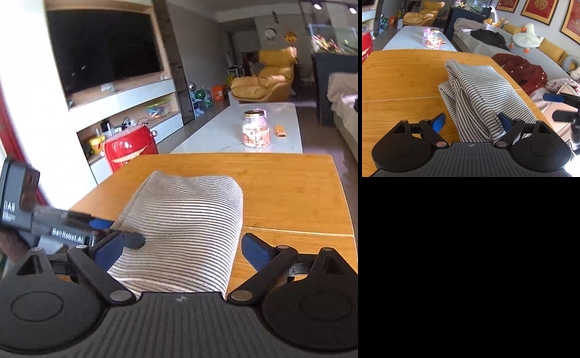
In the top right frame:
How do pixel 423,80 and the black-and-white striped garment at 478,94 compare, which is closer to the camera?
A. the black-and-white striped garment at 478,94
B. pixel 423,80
A. the black-and-white striped garment at 478,94

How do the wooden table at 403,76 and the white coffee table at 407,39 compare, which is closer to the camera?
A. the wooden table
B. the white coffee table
A. the wooden table

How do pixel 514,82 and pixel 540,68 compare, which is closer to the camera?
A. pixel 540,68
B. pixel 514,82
B. pixel 514,82

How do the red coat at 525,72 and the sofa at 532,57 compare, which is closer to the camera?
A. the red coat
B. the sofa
A. the red coat

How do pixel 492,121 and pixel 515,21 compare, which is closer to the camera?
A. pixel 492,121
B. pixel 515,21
A. pixel 492,121

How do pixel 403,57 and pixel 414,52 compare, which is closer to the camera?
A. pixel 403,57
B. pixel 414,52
A. pixel 403,57

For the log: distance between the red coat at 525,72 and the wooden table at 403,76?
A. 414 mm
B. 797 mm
B. 797 mm

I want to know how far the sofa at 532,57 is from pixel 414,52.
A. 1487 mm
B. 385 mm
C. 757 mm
A. 1487 mm

